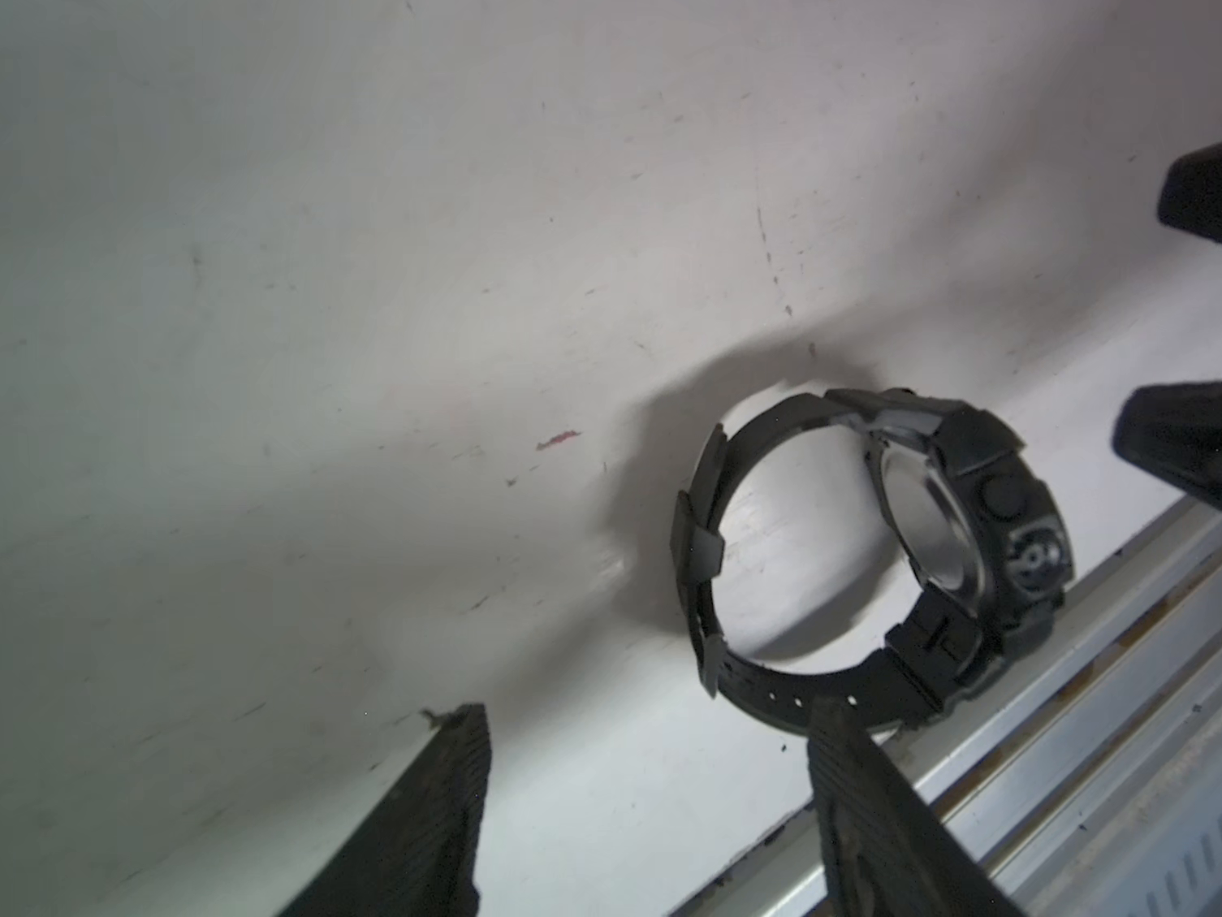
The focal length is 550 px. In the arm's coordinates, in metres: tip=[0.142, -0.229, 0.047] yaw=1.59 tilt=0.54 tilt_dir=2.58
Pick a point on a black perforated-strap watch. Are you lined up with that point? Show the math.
Black perforated-strap watch: at (941, 452)
Where the gripper would land: (605, 646)
Error right in the picture ≈ 0.060 m
Error up in the picture ≈ 0.044 m
Picture right, in the arm's axes = (cos(yaw), sin(yaw)) = (cos(1.59), sin(1.59)) = (-0.019, 1.000)
Picture up, in the arm's axes = (-sin(yaw), cos(yaw)) = (-1.000, -0.019)
Move = error right · picture right + error up · picture up = 0.060 · (-0.019, 1.000) + 0.044 · (-1.000, -0.019) = (-0.045, 0.059) m
Target = tip + move = (0.142, -0.229) + (-0.045, 0.059) = (0.097, -0.170) m
Length of the move = √((-0.045)² + 0.059²) = 0.074 m
Lined up (within 0.02 m)? 0.074 ≥ 0.02, so no
